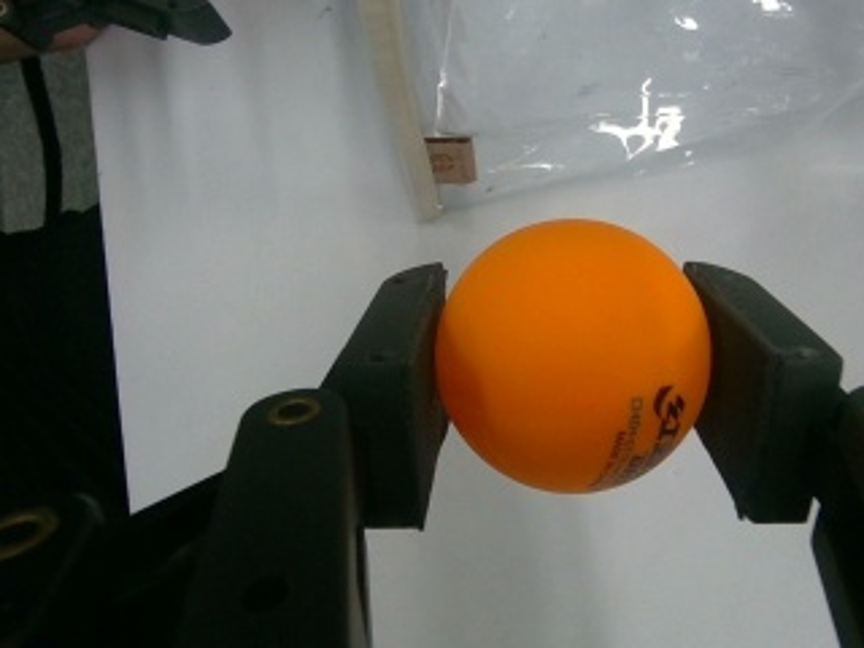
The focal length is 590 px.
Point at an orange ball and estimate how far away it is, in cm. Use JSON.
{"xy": [573, 336], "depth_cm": 8.3}
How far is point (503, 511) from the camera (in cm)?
25.0
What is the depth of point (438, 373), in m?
0.09
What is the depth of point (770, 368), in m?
0.08
